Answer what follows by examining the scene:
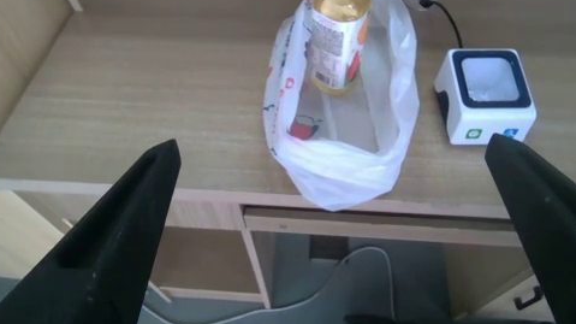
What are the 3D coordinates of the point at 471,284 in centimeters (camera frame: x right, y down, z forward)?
(42.0, 28.3, 91.5)

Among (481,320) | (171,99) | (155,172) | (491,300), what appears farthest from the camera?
(481,320)

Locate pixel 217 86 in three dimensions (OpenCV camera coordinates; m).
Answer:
(-0.100, -0.104, 0.556)

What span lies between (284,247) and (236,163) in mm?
700

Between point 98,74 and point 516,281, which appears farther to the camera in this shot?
point 516,281

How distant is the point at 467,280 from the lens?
0.948 meters

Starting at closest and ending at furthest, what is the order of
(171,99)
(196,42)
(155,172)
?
(155,172)
(171,99)
(196,42)

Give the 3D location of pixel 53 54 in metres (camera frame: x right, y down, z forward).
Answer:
(-0.346, -0.157, 0.593)

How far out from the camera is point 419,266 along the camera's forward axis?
1100 mm

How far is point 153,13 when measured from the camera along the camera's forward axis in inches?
25.49

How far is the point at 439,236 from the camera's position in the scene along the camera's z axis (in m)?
0.554

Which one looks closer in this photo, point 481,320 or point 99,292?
point 99,292

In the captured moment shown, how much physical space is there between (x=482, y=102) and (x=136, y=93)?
441 millimetres

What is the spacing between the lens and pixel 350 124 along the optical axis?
1.687 feet

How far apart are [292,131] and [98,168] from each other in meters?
0.237

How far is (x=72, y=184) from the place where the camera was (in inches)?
18.64

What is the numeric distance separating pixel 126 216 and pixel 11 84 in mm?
588

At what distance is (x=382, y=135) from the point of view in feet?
1.612

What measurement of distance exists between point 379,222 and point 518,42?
357 mm

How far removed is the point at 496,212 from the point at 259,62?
1.208 ft

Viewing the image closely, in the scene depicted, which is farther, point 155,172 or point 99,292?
point 155,172

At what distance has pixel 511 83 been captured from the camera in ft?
1.565

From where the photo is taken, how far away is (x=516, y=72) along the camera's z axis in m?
0.482
